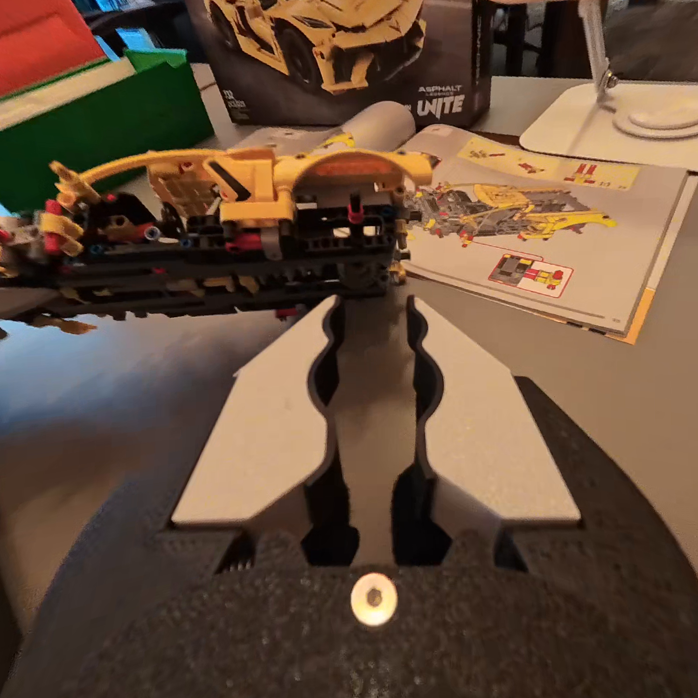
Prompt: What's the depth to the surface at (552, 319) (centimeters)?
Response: 22.3 cm

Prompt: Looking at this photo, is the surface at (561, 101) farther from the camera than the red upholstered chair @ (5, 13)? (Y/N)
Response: N

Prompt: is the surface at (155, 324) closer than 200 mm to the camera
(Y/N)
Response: N

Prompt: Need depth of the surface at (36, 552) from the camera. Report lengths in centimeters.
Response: 21.7 cm

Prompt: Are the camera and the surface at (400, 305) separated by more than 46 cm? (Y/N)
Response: N

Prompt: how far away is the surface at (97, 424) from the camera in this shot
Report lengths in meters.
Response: 0.266 m

